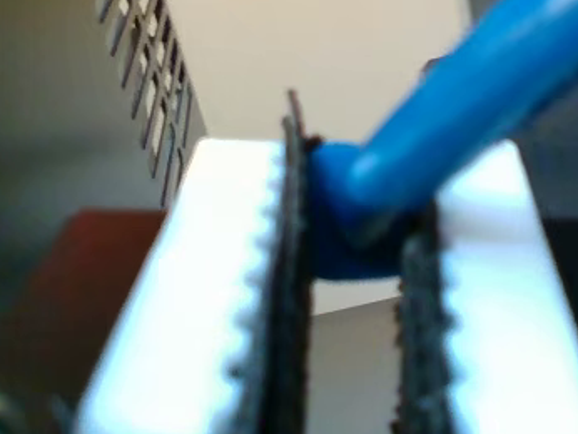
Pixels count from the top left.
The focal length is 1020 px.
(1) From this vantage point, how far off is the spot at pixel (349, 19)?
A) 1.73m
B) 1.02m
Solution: A
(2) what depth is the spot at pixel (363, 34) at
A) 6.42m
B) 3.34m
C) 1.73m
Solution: C
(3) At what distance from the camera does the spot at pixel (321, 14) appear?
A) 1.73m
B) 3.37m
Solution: A
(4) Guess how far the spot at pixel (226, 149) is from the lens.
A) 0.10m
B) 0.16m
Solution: A
